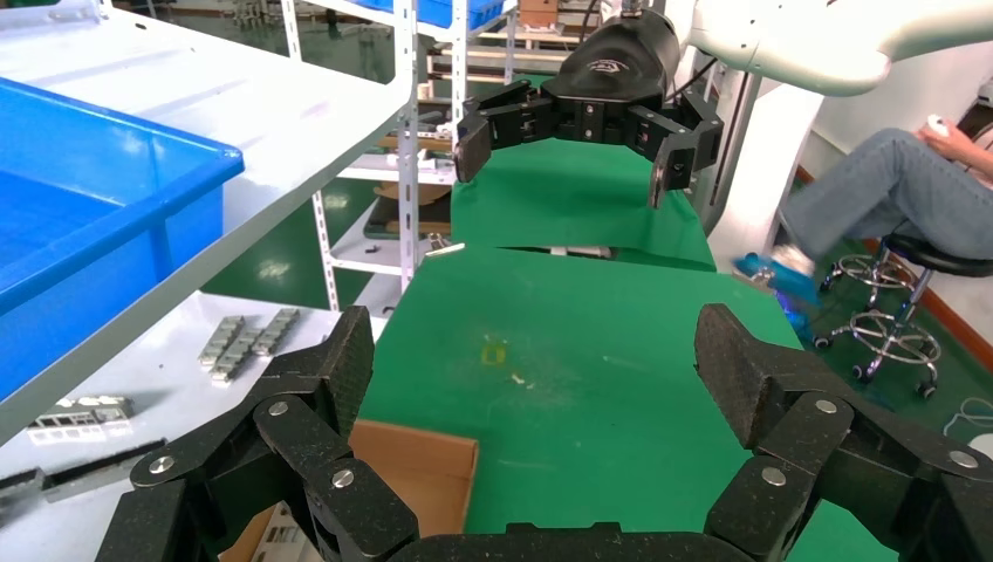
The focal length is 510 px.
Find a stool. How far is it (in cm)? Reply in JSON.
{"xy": [884, 333], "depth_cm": 205.4}
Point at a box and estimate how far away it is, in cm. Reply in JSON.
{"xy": [418, 459], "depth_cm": 53.0}
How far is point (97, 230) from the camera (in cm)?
25.9
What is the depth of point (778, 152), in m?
1.703
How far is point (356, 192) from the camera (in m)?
2.884
